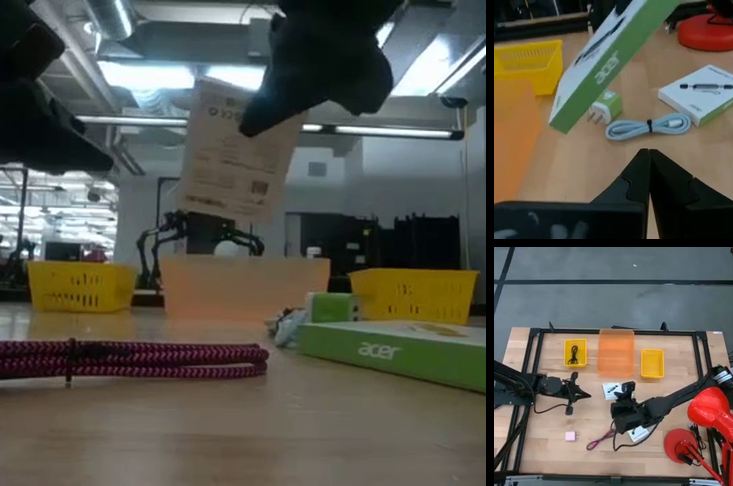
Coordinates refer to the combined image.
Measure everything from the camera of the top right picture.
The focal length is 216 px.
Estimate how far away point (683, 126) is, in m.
0.277
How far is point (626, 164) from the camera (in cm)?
25.1
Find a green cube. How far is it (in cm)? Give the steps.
Location: (607, 105)
Edges: (594, 122), (618, 95)
Size in pixels = sqrt((618 - 594)^2 + (122 - 95)^2) = 36 px
Real size ≈ 5.3 cm
Distance from the camera = focal length * real size / size in pixels = 216 * 5.3 / 36 = 31.8 cm
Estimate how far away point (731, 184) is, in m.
0.220
